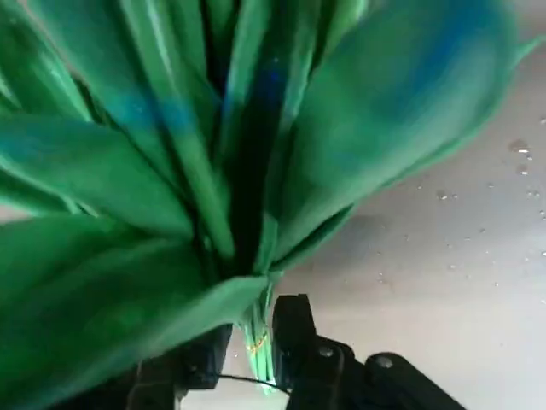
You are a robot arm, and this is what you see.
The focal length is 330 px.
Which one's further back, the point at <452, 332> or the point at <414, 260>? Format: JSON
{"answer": "point at <452, 332>"}

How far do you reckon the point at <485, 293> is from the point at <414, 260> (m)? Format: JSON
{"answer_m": 0.056}

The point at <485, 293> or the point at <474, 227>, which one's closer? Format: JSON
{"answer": "point at <474, 227>"}

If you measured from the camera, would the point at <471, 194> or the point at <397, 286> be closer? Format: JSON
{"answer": "point at <471, 194>"}

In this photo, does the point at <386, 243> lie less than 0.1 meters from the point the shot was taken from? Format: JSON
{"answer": false}

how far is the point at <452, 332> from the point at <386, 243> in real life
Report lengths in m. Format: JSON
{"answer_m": 0.105}

